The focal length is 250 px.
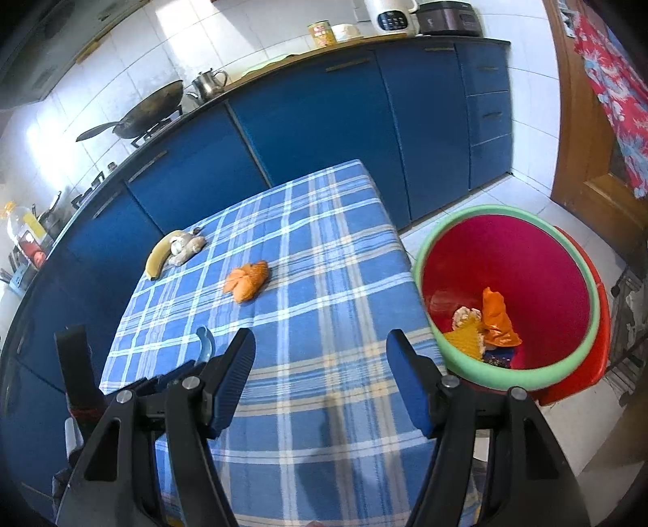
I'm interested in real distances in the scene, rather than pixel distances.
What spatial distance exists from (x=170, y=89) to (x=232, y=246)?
686 mm

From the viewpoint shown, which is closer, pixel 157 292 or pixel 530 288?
pixel 530 288

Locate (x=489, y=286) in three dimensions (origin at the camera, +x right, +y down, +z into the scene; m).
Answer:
(0.293, 0.032, 0.366)

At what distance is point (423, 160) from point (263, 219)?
2.390 ft

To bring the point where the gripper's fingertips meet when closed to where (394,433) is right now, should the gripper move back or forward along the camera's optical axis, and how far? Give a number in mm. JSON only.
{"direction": "forward", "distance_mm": 24}

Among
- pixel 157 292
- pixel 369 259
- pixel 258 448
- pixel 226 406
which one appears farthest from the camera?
pixel 157 292

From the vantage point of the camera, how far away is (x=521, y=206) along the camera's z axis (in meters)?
0.900

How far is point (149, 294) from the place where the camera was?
1.372 ft

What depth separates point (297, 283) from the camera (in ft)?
0.964

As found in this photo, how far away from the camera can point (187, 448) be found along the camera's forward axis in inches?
1.78

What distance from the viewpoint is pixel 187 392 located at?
0.219 feet

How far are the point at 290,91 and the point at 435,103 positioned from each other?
1.749ft

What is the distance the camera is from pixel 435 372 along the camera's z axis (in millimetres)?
79

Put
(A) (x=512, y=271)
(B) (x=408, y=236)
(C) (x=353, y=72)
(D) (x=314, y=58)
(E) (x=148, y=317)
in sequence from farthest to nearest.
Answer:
(B) (x=408, y=236) > (C) (x=353, y=72) > (D) (x=314, y=58) > (E) (x=148, y=317) > (A) (x=512, y=271)

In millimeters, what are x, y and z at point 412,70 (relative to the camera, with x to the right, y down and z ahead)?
(300, -659, 591)

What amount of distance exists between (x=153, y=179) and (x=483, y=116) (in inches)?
50.70

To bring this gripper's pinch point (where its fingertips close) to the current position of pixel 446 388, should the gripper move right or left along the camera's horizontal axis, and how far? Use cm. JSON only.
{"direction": "right", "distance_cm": 4.1}

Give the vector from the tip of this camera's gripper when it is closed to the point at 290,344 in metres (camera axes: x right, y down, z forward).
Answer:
(-0.033, 0.040, 0.112)

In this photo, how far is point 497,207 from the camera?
276 millimetres

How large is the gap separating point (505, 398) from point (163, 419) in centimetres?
12.0

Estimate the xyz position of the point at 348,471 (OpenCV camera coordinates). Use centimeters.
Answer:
(2.0, 15.5, 14.2)

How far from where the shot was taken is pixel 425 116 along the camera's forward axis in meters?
0.720

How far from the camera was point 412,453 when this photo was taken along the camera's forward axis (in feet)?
0.450

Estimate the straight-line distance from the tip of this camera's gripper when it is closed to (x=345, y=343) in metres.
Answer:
0.101

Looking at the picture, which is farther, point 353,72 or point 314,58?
point 353,72

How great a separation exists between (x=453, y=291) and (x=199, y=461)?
16.67 inches

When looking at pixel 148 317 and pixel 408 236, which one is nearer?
pixel 148 317
